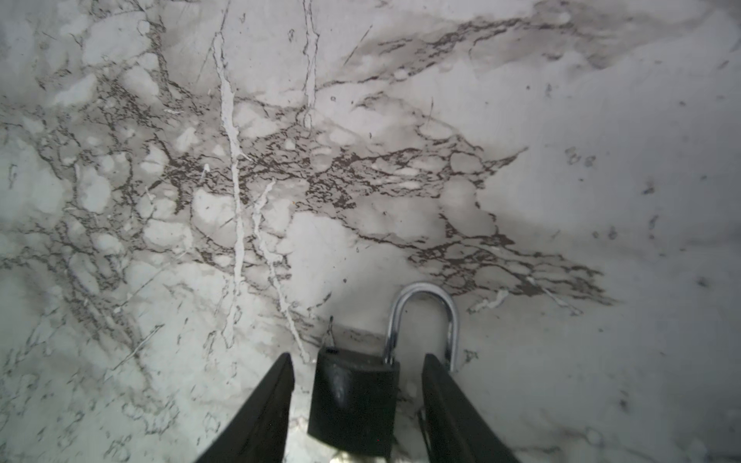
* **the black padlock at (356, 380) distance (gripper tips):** 0.4cm
